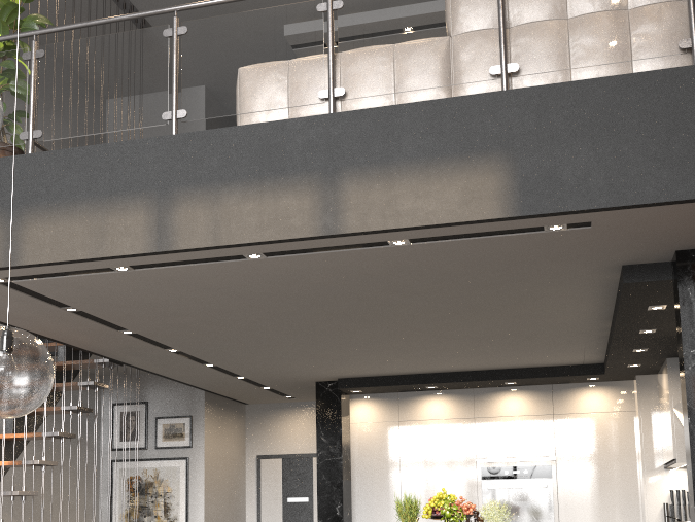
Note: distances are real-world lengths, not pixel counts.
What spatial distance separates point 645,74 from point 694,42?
10.9 inches

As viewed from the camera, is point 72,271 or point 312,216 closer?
point 312,216

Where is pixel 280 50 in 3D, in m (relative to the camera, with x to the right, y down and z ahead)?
(-0.34, -1.04, 4.69)

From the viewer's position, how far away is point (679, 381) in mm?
7100

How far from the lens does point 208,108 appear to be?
185 inches

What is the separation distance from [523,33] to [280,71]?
119cm

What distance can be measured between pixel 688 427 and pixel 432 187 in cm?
174

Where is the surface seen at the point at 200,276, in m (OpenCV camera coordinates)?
(-0.80, 0.09, 4.93)

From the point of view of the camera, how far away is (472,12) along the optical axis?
448cm

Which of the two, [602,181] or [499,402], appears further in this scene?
[499,402]

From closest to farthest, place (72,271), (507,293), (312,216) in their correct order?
(312,216) → (72,271) → (507,293)

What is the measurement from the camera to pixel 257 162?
4470 mm

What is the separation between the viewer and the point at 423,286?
5.24 meters

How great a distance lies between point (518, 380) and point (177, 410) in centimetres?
350

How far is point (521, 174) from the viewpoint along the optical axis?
4.13 m

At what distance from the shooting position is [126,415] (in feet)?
30.5

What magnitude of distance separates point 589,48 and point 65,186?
2.65 m

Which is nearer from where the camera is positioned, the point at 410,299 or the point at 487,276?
the point at 487,276

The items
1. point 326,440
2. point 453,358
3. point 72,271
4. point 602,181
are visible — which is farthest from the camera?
point 326,440

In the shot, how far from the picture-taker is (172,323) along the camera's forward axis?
6.06m

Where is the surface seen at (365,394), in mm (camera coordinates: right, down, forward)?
(175, 1328, 8877)

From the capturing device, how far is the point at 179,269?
4.78 m

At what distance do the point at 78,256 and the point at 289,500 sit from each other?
595 cm
